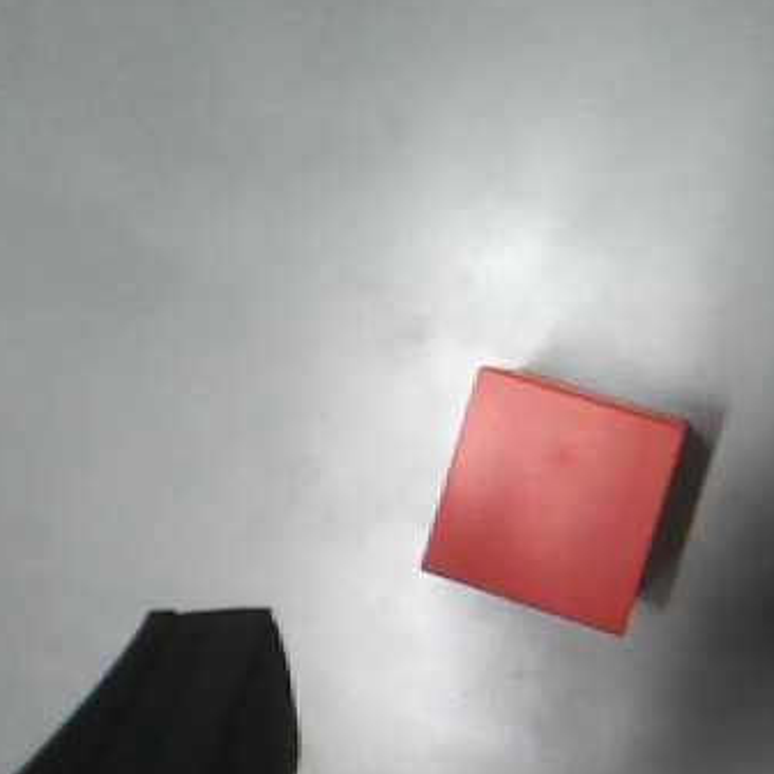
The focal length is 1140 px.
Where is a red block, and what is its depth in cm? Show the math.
Position in the image: (558, 471)
Edge pixels: (522, 603), (584, 395)
Apparent size = √((584 − 522)² + (603 − 395)²) = 217 px
Physical size ≈ 3.6 cm
Distance = focal length × physical size / apparent size = 1140 × 3.6 / 217 = 18.9 cm
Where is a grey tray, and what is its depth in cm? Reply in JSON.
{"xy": [196, 176], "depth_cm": 23.7}
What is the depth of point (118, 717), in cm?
9.6
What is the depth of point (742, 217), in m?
0.218
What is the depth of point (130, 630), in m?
0.243
